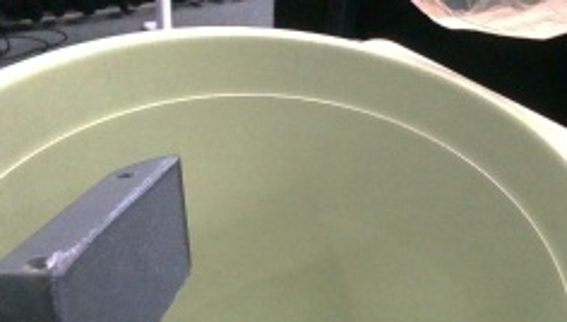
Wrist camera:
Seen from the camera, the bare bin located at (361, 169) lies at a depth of 0.245 m.
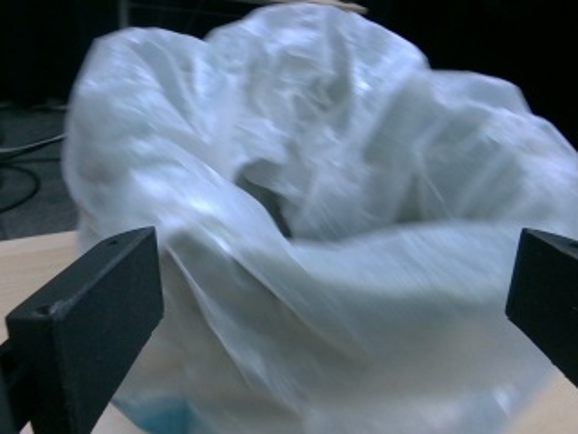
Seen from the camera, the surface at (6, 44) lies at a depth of 1.761 m.
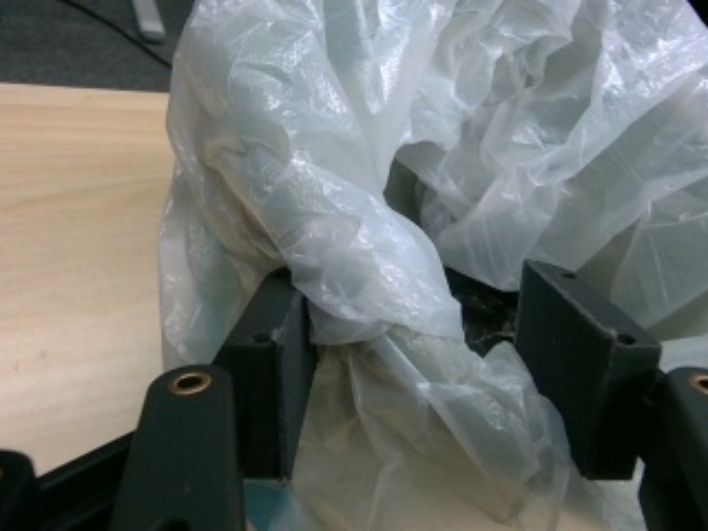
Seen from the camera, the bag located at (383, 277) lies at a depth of 0.092 m.
